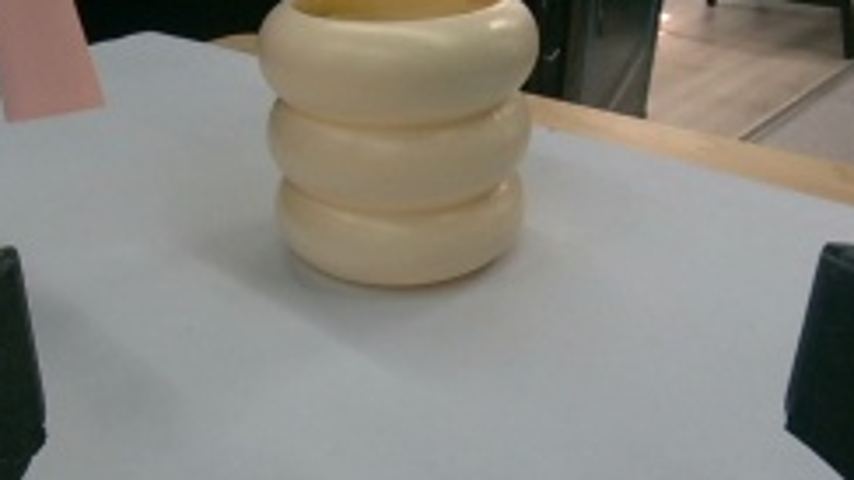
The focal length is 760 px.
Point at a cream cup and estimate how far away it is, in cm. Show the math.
Location: (400, 131)
Opposite edges: (267, 131), (530, 131)
Span in pixels = 530 - 267 = 263 px
Actual span ≈ 9.7 cm
Depth = focal length × actual span / span in pixels = 760 × 9.7 / 263 = 28.0 cm
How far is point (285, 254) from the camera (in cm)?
32.2
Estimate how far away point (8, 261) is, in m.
0.085
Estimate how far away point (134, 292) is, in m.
0.300
